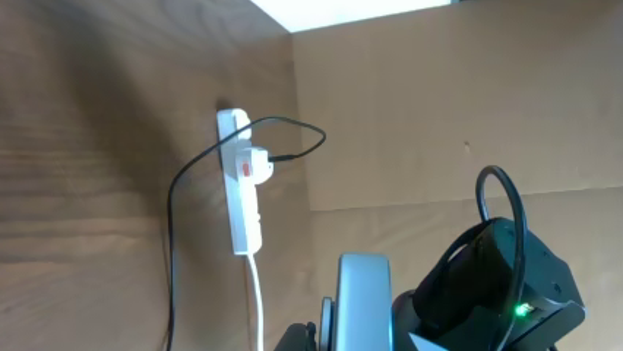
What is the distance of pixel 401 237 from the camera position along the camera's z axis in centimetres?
106.0

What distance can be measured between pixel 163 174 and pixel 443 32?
2.327 ft

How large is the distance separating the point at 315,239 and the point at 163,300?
0.636 metres

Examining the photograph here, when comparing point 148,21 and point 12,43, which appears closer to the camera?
point 12,43

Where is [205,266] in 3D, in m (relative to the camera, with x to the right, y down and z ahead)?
(-0.133, 0.115, 0.605)

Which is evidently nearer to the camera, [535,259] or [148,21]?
[535,259]

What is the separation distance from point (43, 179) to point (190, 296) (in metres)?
0.245

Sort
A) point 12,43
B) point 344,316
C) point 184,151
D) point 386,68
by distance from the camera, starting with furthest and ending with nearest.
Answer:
point 386,68 > point 184,151 > point 12,43 > point 344,316

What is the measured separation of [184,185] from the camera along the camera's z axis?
577 mm

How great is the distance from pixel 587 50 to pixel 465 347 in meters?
0.873

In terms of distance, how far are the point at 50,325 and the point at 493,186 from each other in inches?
33.69

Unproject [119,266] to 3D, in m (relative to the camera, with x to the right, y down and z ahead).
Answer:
(-0.177, 0.084, 0.445)

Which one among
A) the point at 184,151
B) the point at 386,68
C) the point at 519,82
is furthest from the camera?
the point at 386,68

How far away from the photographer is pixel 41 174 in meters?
0.368

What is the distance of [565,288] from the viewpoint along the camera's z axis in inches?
10.29

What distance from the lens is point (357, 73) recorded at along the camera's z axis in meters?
1.060

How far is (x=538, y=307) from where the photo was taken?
0.247m

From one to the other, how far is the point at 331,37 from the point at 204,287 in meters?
0.680

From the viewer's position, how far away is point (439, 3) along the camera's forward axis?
996 mm

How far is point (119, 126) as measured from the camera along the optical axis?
18.37 inches

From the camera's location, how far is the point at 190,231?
1.893ft

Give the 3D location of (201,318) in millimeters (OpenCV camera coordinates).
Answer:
(-133, 173, 579)
